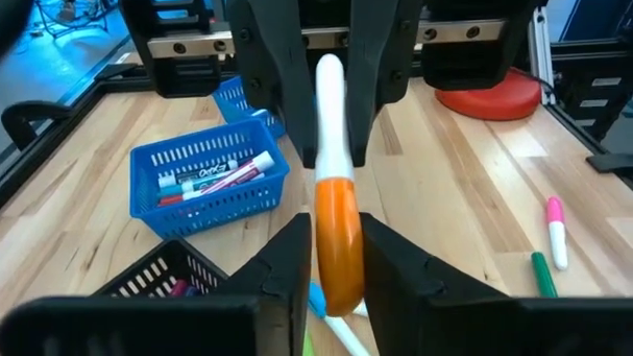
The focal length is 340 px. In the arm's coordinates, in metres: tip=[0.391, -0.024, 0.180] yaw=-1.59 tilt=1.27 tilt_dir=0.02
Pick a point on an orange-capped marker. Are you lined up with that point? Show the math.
Orange-capped marker: pixel (337, 213)
Where the gripper would land if it went straight down: (334, 230)
Error right in the image ≈ 0.001 m
Error up in the image ≈ -0.006 m (measured in the arm's xy plane; from this camera angle, the point appears above the landing spot)
Image right, in the arm's axes = (cos(yaw), sin(yaw)) = (cos(-1.59), sin(-1.59)) = (-0.019, -1.000)
Image up, in the arm's axes = (-sin(yaw), cos(yaw)) = (1.000, -0.019)
Move = error right × image right + error up × image up = 0.001 × (-0.019, -1.000) + (-0.006) × (1.000, -0.019) = (-0.006, -0.001) m
New position = tip + move = (0.391, -0.024) + (-0.006, -0.001) = (0.385, -0.025) m
Length of the move = √((-0.006)² + (-0.001)²) = 0.006 m
Lined up (within 0.02 m)? 0.006 < 0.02, so yes
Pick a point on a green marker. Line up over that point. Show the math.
Green marker: pixel (543, 276)
Where the gripper would land if it went straight down: (334, 230)
Error right in the image ≈ 0.176 m
Error up in the image ≈ 0.098 m (measured in the arm's xy plane; from this camera angle, the point appears below the landing spot)
Image right, in the arm's axes = (cos(yaw), sin(yaw)) = (cos(-1.59), sin(-1.59)) = (-0.019, -1.000)
Image up, in the arm's axes = (-sin(yaw), cos(yaw)) = (1.000, -0.019)
Move = error right × image right + error up × image up = 0.176 × (-0.019, -1.000) + 0.098 × (1.000, -0.019) = (0.095, -0.178) m
New position = tip + move = (0.391, -0.024) + (0.095, -0.178) = (0.486, -0.202) m
Length of the move = √(0.095² + (-0.178)²) = 0.202 m
Already lined up (within 0.02 m)? 0.202 ≥ 0.02, so no
